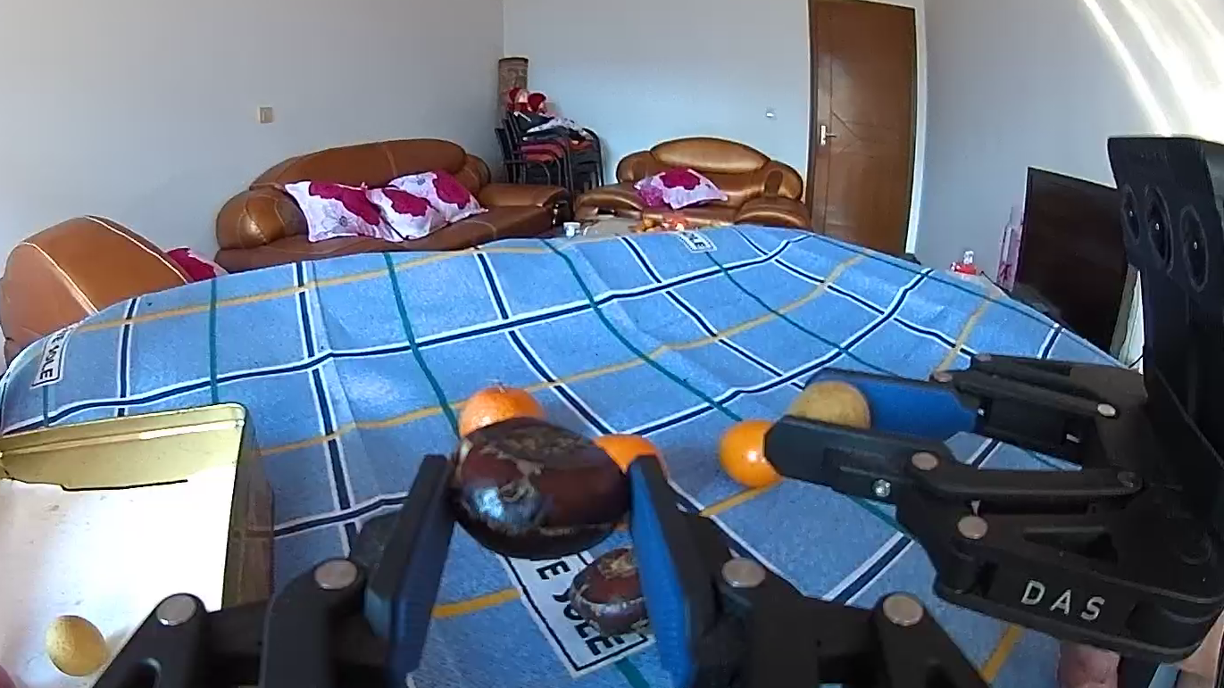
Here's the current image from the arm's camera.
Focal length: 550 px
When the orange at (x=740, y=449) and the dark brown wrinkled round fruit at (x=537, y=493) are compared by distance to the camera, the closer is the dark brown wrinkled round fruit.
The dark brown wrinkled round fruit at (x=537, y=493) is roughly 36 millimetres across.
